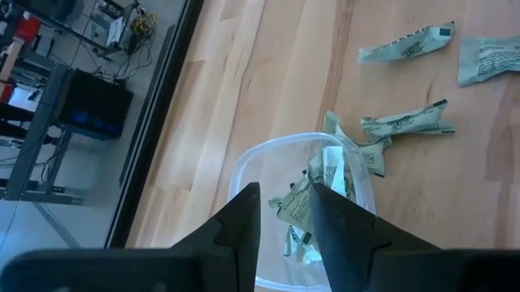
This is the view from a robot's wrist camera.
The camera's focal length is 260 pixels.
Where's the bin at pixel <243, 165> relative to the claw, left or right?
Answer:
left
